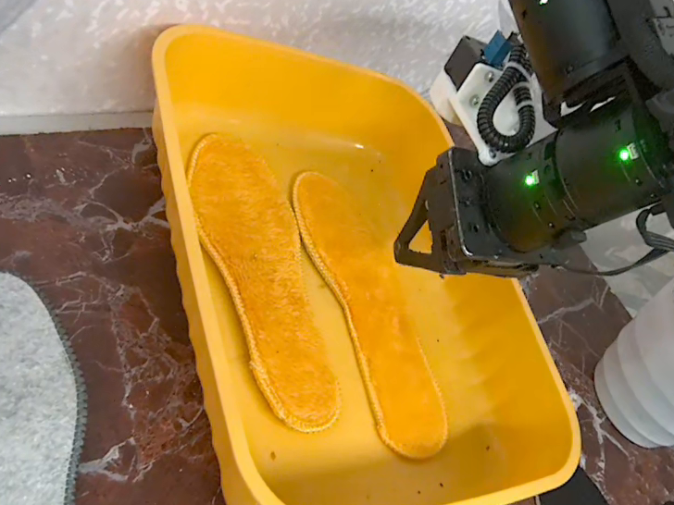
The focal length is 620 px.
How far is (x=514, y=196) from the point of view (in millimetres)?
360

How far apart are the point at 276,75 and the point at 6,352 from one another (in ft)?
0.916

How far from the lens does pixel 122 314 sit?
1.292 ft

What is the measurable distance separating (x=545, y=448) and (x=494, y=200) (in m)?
0.170

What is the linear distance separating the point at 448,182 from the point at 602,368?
0.926 ft

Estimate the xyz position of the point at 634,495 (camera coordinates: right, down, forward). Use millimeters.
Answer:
(255, 195, 493)

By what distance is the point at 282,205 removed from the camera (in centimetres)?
49.0

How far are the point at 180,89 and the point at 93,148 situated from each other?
0.075 m

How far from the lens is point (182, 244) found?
365 millimetres

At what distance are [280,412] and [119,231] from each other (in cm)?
15.6

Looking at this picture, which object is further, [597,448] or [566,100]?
[597,448]

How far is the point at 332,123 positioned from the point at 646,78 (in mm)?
306

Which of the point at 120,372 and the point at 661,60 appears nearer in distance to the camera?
the point at 661,60

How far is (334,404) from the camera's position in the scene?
406 mm

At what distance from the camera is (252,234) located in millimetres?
460

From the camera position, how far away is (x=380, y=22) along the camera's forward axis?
0.613m

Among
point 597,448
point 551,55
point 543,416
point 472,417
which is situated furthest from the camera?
point 597,448

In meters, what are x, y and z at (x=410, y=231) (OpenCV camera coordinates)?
(0.055, -0.012, 0.446)

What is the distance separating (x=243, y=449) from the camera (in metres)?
0.293

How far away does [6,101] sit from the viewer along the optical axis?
46.4cm

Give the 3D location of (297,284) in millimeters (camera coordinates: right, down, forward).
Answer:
(-26, 23, 447)

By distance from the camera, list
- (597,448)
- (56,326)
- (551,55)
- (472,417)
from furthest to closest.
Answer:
(597,448)
(472,417)
(56,326)
(551,55)

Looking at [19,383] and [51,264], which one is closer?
[19,383]
